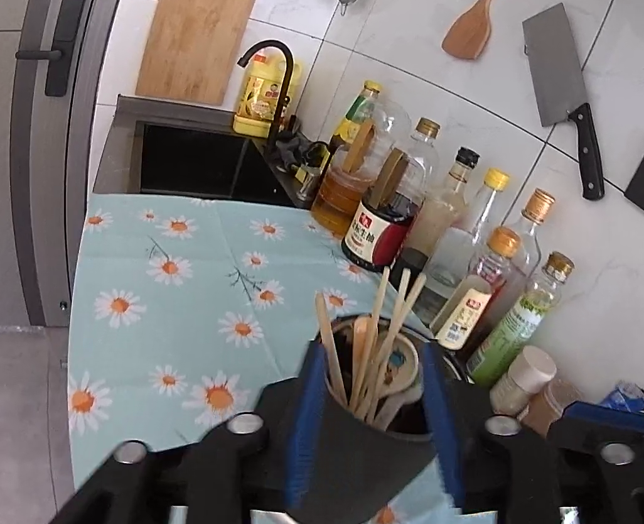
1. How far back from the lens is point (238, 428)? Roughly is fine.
3 inches
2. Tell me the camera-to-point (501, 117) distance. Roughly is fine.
20 inches
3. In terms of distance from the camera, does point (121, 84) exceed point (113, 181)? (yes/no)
yes
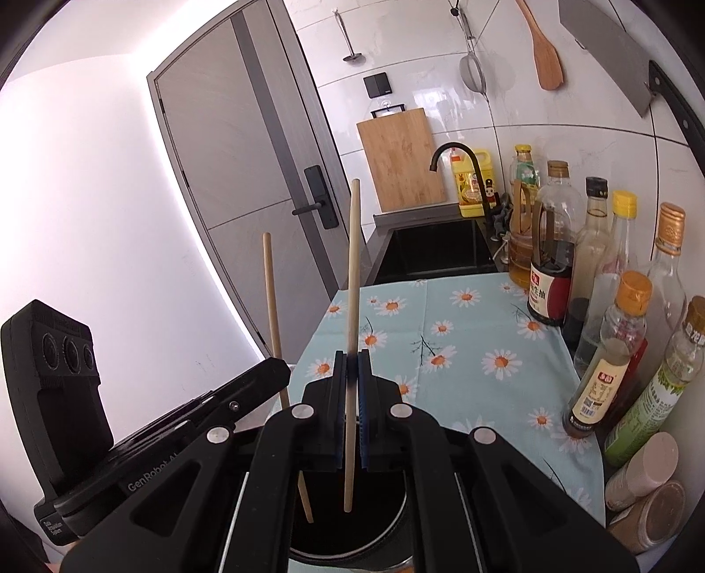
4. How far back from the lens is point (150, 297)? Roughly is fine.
44 inches
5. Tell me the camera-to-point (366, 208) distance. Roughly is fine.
42 inches
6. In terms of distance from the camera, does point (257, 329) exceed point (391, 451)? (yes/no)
yes
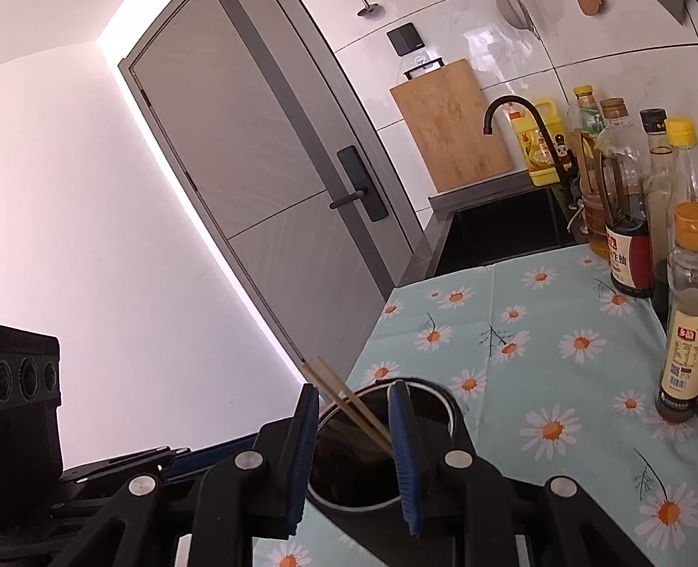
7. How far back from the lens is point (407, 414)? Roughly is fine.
4 inches
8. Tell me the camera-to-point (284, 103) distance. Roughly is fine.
44 inches
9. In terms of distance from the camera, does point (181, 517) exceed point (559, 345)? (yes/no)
no
